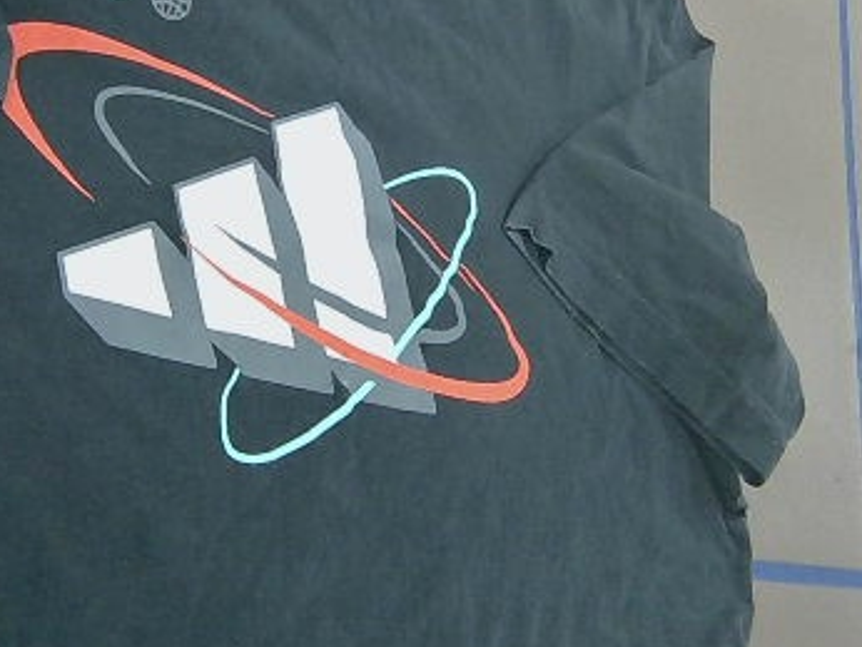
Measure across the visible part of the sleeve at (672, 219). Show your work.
Real size ≈ 15.9 cm
Edge pixels: (593, 119), (798, 379)
Size in pixels = √((798 − 593)² + (379 − 119)²) = 331 px
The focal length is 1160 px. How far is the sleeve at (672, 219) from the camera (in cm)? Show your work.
Distance from the camera = focal length × real size / size in pixels = 1160 × 15.9 / 331 = 55.7 cm
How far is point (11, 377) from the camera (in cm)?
35.5
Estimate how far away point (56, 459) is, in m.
0.36
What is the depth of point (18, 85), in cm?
37.6
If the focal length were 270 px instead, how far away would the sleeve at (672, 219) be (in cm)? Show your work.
Distance from the camera = focal length × real size / size in pixels = 270 × 15.9 / 331 = 13.0 cm
